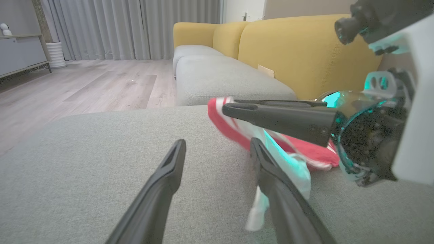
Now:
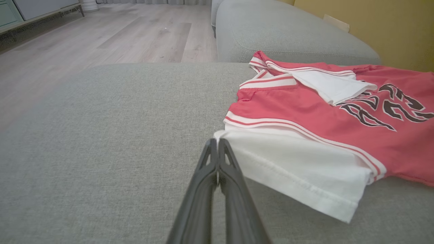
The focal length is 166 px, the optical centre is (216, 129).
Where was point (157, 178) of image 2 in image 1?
[105, 179]
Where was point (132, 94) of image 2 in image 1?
[93, 134]
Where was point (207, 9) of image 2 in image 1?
[171, 63]
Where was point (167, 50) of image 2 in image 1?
[133, 99]
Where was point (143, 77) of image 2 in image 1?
[103, 122]
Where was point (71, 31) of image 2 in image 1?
[37, 86]
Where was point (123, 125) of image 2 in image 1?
[85, 153]
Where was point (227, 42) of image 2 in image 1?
[180, 91]
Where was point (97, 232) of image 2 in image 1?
[64, 211]
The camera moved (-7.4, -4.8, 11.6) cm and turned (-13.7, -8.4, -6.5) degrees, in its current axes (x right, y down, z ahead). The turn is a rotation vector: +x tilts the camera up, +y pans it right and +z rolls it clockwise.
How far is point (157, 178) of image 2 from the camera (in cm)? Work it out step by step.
In image 1: (105, 179)
Lens distortion: small
Without the rotation = (105, 179) rotated by (13.7, 8.4, 6.5) degrees = (138, 126)
Parallax in y = 126 - 178 = -52 px
Pixels from centre = 126 - 129 = -3 px
Depth = (focal length * move down - pixels from centre * move ahead) / parallax = (166 * (-4.8) - (-3) * 11.6) / (-52) = (-796.8 - (-34.8)) / (-52) = -762 / (-52) = 14.7 cm
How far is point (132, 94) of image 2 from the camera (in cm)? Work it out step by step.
In image 1: (93, 134)
Lens distortion: small
Without the rotation = (93, 134) rotated by (13.7, 8.4, 6.5) degrees = (127, 83)
Parallax in y = 83 - 94 = -11 px
Pixels from centre = 83 - 129 = -46 px
Depth = (focal length * move down - pixels from centre * move ahead) / parallax = (166 * (-4.8) - (-46) * 11.6) / (-11) = (-796.8 - (-533.6)) / (-11) = -263.2 / (-11) = 23.9 cm
